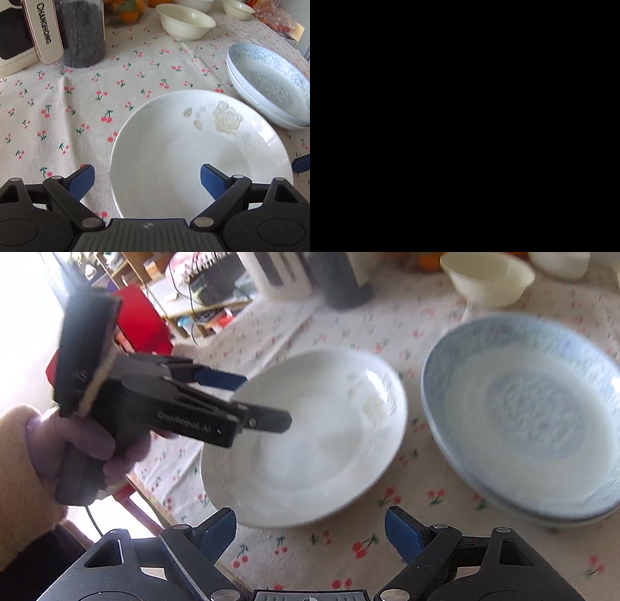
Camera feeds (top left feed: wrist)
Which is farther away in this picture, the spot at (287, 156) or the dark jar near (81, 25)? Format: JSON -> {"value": "dark jar near (81, 25)"}
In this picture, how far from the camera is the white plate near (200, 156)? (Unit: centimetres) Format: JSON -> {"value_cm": 19.5}
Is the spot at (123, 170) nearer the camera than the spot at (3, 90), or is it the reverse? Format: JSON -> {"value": "spot at (123, 170)"}
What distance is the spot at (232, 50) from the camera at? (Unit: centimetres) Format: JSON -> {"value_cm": 26.4}
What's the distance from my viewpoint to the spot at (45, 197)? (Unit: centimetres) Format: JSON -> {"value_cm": 8.0}
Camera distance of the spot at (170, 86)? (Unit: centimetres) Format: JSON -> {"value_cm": 25.2}
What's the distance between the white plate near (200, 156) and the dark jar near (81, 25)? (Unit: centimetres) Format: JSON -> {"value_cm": 21.6}
